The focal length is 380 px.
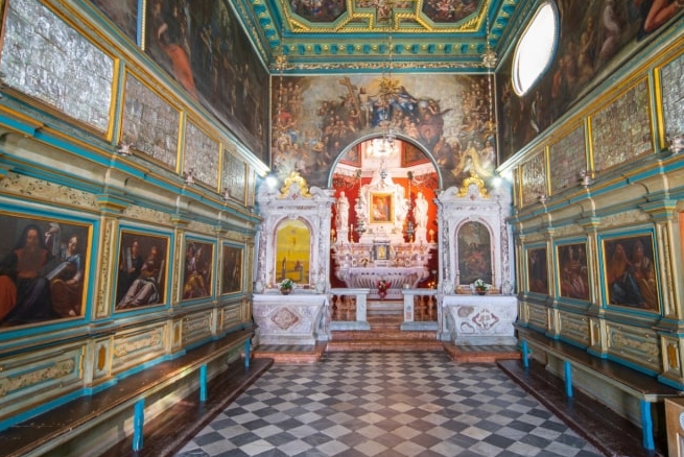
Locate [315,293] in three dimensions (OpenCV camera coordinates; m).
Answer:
(-0.59, 1.69, 10.09)

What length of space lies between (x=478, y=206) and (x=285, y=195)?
5.31m

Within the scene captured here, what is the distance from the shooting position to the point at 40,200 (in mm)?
3831

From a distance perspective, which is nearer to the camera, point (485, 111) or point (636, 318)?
point (636, 318)

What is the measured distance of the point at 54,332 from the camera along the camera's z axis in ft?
13.2

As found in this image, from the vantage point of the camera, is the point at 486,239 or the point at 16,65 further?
the point at 486,239

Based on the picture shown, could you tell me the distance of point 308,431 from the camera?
498cm

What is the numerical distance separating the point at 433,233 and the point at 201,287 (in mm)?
11411

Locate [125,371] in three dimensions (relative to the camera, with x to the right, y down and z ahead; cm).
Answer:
(-261, 176, 500)

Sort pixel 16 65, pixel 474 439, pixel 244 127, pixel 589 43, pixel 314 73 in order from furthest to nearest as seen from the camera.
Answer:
pixel 314 73 > pixel 244 127 > pixel 589 43 > pixel 474 439 > pixel 16 65

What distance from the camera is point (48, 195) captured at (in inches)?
154

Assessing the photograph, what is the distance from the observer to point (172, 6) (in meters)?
6.03

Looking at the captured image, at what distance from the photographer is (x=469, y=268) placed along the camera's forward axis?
9.90m

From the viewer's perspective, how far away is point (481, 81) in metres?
10.5

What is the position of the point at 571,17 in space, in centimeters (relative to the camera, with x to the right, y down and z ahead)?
(418, -382, 628)

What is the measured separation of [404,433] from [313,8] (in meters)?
10.0

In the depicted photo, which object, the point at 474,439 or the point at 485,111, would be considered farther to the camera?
the point at 485,111

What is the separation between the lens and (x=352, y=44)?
35.2 feet

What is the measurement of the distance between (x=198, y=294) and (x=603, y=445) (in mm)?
6409

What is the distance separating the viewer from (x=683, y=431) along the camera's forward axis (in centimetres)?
338

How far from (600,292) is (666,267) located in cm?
145

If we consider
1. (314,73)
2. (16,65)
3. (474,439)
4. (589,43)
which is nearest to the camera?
(16,65)

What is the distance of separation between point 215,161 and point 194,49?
2.03 metres
